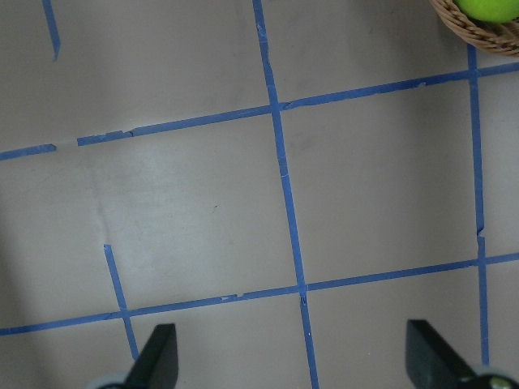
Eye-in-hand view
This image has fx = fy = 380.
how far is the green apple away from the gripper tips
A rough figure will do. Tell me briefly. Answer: About 379 mm straight-line.
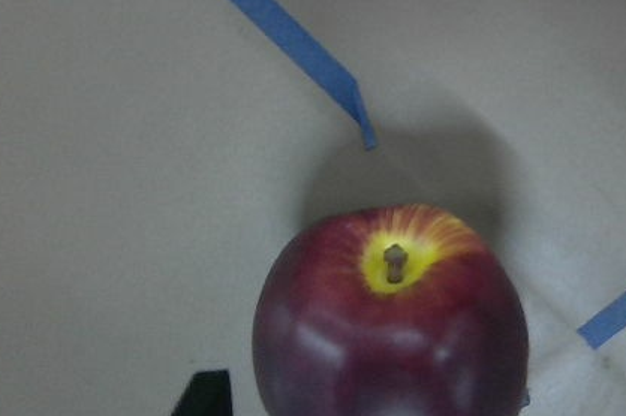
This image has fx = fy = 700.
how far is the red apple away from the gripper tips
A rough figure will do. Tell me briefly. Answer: About 16 mm straight-line.
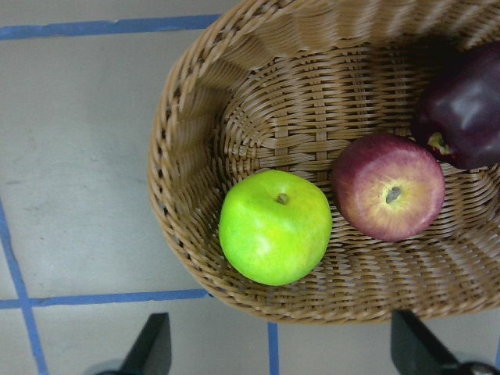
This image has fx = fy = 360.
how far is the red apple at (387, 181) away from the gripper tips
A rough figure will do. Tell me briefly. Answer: About 126 mm straight-line.
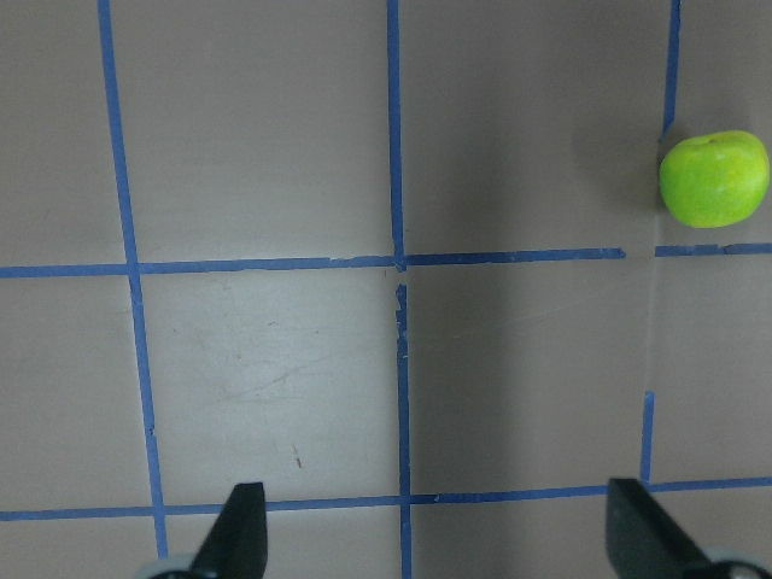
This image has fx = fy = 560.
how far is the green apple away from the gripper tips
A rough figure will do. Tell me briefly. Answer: About 399 mm straight-line.
